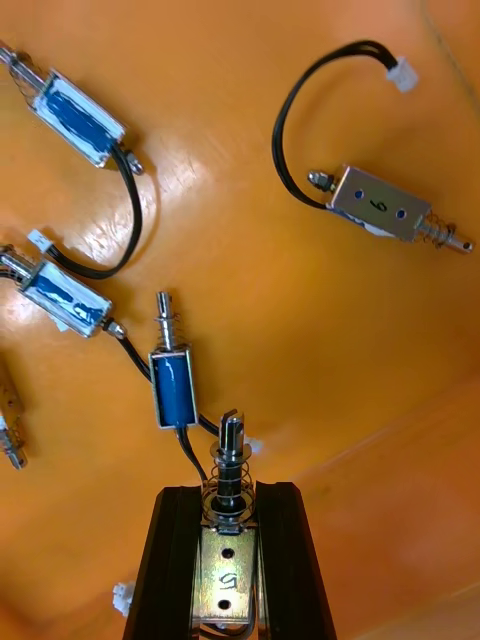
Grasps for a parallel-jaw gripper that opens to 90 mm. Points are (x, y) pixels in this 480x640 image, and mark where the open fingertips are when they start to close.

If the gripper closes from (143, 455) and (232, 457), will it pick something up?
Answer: No

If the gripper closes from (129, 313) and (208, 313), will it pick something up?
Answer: No

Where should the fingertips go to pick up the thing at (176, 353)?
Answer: [[131, 377], [225, 374]]

